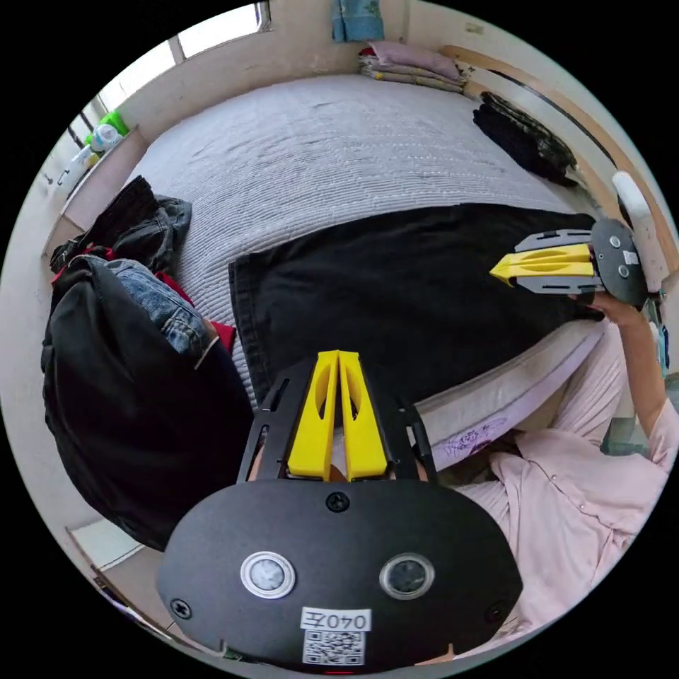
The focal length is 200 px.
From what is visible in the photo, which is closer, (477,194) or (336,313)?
(336,313)

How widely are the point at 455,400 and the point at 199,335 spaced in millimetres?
358

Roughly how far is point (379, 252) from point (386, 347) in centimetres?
15.1

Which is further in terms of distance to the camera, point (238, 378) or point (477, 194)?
point (477, 194)

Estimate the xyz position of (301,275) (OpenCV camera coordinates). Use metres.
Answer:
(-0.060, -0.109, 0.289)

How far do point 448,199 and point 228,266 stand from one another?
485 millimetres

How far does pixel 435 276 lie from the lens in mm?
281

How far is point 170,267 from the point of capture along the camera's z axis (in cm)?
27.2

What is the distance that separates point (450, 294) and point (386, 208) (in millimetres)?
213

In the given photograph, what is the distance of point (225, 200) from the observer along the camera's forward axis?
0.35 metres

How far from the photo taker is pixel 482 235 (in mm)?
286

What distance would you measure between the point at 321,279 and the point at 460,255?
23.8 centimetres

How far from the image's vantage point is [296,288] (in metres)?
0.28

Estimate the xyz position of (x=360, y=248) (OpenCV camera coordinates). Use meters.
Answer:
(0.031, -0.156, 0.295)

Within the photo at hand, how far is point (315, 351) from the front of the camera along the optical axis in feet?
0.88

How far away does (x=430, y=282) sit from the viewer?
0.28 metres

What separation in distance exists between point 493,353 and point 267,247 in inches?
16.72

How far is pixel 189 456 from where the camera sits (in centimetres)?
14.3

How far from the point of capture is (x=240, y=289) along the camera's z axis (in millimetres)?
289

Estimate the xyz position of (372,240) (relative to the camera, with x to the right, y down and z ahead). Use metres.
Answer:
(0.051, -0.172, 0.296)
